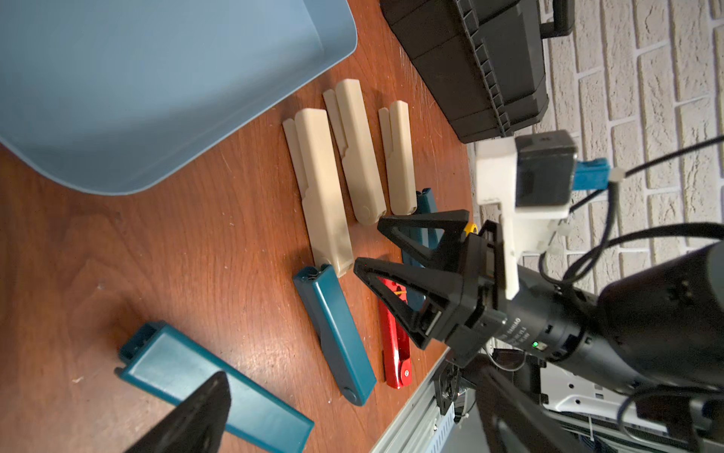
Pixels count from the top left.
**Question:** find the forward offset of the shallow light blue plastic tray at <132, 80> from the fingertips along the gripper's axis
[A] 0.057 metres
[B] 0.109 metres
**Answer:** [B]

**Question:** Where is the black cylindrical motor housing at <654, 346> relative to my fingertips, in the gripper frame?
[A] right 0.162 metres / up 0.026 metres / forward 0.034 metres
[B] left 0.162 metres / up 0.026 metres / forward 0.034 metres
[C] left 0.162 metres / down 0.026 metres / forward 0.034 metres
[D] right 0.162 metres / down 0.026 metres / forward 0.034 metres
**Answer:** [D]

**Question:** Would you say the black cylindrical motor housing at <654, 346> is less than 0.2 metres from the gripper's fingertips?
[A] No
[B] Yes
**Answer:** [B]

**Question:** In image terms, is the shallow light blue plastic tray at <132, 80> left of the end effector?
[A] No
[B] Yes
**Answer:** [B]

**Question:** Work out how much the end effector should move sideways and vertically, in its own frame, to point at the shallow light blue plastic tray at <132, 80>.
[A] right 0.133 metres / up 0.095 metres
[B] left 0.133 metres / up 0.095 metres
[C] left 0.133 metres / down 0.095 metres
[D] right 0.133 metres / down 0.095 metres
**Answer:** [B]

